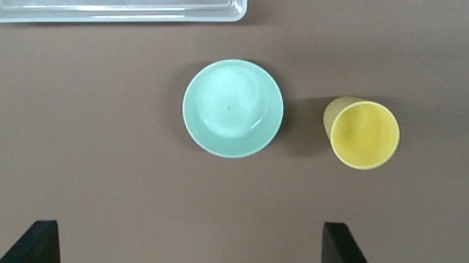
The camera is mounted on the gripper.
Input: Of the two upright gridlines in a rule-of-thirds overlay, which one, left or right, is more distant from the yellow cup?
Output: left
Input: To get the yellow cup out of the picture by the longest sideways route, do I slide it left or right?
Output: left
